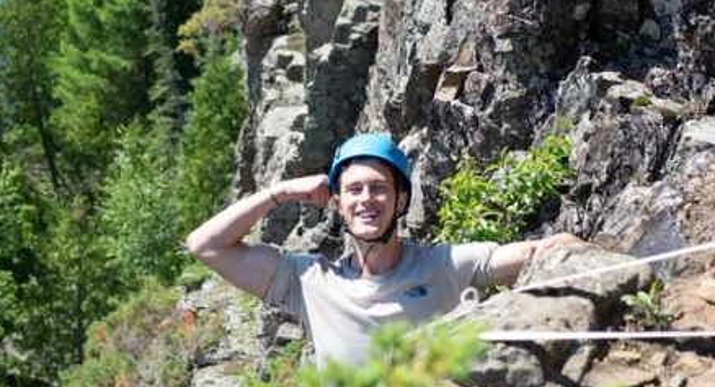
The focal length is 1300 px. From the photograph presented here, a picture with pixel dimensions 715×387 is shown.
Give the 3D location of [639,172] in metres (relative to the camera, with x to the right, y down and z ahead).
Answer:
(2.00, -0.15, 9.31)

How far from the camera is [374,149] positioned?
6592 millimetres

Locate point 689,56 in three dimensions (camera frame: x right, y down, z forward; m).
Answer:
(2.69, -1.11, 10.63)

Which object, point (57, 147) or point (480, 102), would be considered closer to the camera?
point (480, 102)

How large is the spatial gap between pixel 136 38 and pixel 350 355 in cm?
4106

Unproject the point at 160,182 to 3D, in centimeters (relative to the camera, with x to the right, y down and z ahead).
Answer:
(-576, -33, 3783)

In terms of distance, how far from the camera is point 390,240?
666 cm

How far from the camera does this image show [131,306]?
91.1 ft

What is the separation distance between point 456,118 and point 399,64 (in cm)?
475

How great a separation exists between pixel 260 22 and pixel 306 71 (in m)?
6.54

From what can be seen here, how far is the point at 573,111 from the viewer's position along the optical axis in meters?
11.2

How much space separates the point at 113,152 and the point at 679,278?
1633 inches

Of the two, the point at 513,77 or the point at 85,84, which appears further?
the point at 85,84

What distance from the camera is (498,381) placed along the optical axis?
5.94m

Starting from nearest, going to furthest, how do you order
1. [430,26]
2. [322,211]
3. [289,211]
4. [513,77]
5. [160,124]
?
[513,77]
[430,26]
[322,211]
[289,211]
[160,124]

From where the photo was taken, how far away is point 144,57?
46844 millimetres

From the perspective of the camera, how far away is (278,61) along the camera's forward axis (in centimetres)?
2774

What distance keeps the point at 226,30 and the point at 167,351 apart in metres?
17.8

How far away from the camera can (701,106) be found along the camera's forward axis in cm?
1001

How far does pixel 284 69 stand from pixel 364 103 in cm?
669

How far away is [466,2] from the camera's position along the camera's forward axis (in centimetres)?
1367

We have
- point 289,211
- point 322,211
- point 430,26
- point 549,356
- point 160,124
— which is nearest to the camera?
point 549,356

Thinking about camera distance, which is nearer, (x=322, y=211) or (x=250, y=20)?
(x=322, y=211)
